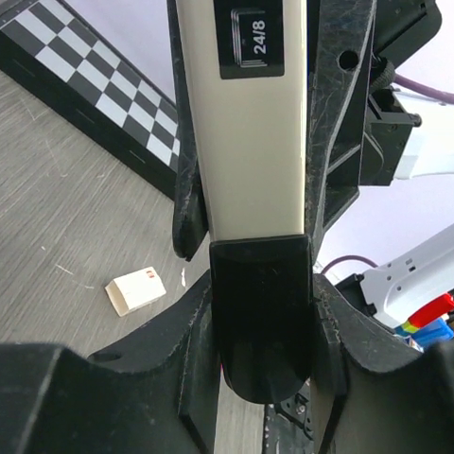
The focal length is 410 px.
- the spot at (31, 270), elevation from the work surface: 0 mm
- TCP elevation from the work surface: 221 mm
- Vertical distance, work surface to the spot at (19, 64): 19 mm
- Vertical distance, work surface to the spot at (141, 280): 17 mm
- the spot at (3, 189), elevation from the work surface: 0 mm
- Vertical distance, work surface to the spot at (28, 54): 35 mm
